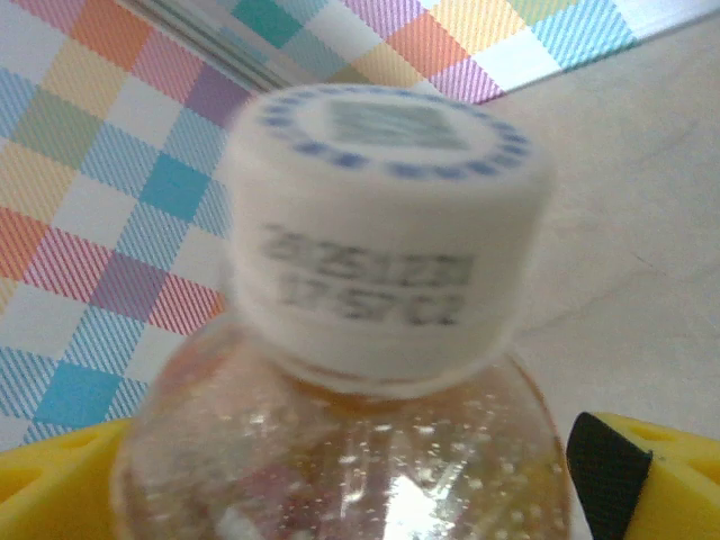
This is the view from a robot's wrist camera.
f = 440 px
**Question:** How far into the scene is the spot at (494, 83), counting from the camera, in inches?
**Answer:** I'd say 24.4 inches.

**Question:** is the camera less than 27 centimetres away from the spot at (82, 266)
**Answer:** No

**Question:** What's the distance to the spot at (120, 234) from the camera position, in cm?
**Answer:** The depth is 67.0 centimetres.

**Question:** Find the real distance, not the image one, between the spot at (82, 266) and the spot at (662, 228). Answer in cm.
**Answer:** Straight line: 71.6 centimetres.

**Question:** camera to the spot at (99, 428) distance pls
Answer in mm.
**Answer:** About 83 millimetres from the camera.

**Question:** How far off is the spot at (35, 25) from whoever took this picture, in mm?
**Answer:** It's roughly 606 millimetres from the lens.

